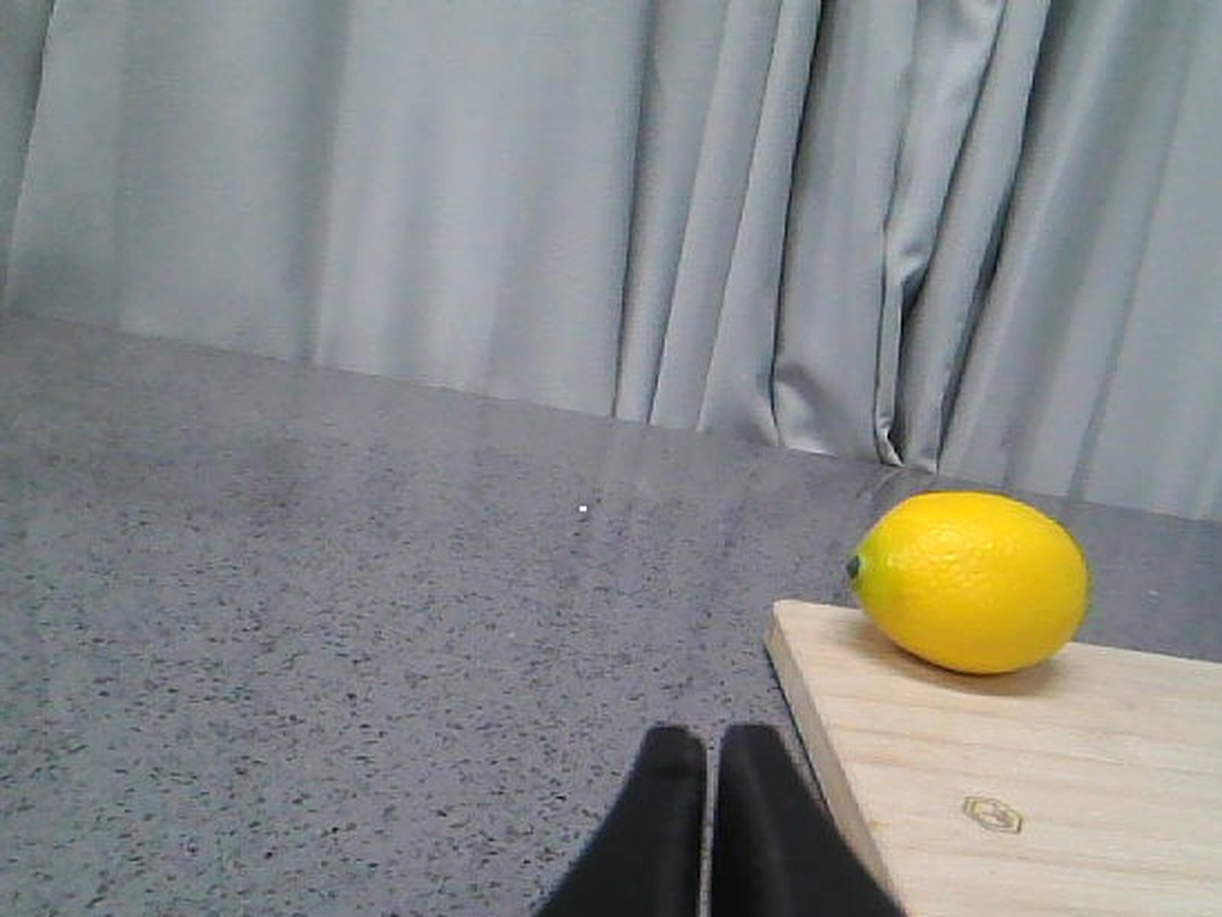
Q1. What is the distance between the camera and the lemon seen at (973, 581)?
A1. The camera is 14.5 in from the lemon seen at (973, 581).

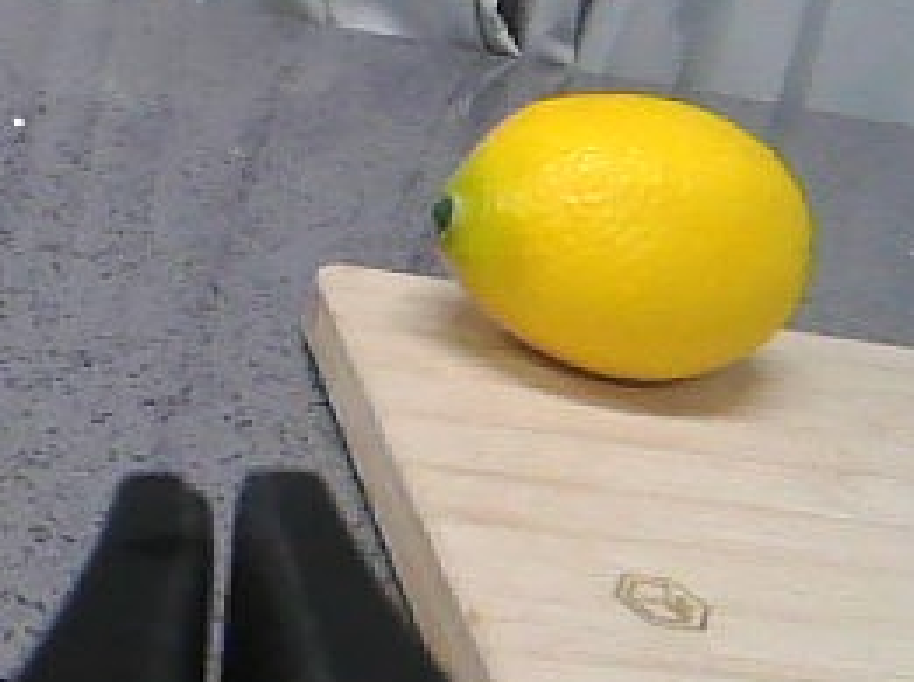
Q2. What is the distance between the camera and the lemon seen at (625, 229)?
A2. The camera is 14.5 in from the lemon seen at (625, 229).

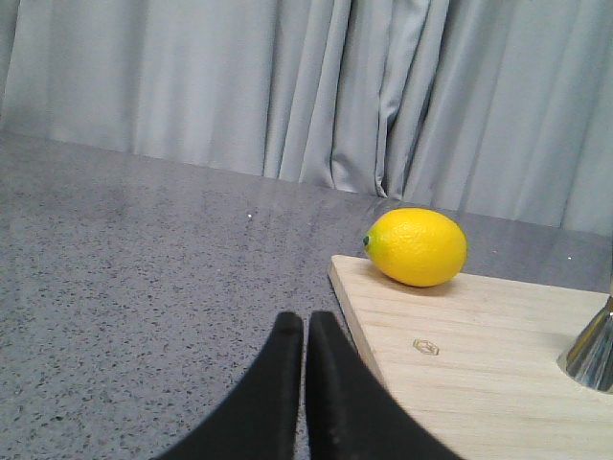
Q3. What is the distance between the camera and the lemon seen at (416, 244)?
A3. The camera is 14.5 in from the lemon seen at (416, 244).

